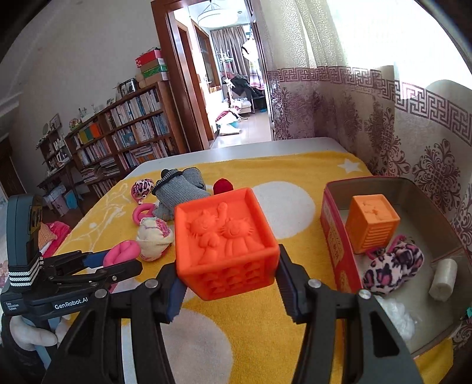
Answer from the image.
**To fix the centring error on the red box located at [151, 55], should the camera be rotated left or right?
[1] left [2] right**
1

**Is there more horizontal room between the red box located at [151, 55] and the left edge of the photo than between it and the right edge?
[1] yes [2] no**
2

